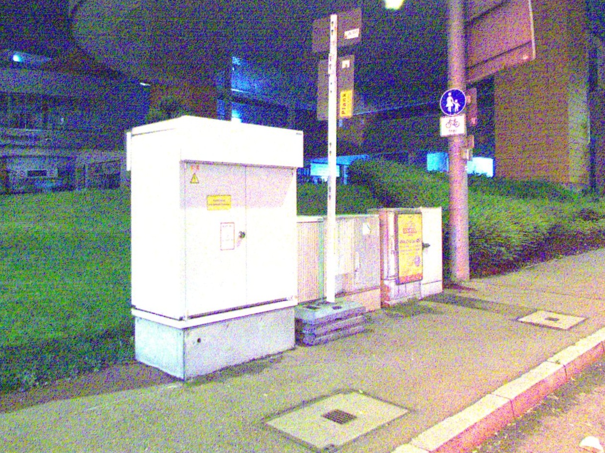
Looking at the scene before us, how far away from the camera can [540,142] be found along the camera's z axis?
26.0 m

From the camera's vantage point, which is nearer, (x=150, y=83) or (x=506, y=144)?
(x=506, y=144)

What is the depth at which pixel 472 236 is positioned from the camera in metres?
9.47

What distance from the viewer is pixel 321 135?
173ft

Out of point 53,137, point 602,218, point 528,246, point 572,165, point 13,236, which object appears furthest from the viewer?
point 53,137

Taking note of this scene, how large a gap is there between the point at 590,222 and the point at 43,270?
16960 millimetres

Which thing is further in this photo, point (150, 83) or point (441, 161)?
point (441, 161)

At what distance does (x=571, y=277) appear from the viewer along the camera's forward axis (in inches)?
361

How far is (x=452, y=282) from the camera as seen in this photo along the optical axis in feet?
27.4

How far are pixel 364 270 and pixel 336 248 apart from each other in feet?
3.03

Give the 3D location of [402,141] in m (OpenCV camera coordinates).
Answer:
(8.58, -7.22, 46.81)

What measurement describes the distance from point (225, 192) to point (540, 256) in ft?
30.9

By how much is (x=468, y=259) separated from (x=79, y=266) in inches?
233

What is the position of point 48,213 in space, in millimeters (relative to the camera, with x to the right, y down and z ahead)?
(-4967, -231, 9809)

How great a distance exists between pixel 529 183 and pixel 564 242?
28.2ft

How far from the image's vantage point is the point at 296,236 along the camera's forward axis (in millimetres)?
4908

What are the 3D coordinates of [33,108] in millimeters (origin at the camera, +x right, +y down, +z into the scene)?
(-30224, -12782, 55444)

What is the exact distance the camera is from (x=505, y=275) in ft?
30.1

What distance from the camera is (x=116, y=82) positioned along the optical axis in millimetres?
50439

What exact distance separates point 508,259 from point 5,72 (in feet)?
157

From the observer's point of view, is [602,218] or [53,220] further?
[602,218]

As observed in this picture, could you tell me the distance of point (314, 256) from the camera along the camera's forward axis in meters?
5.55

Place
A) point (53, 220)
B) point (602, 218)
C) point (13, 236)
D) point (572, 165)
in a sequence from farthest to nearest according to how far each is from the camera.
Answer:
point (572, 165) > point (602, 218) > point (53, 220) > point (13, 236)
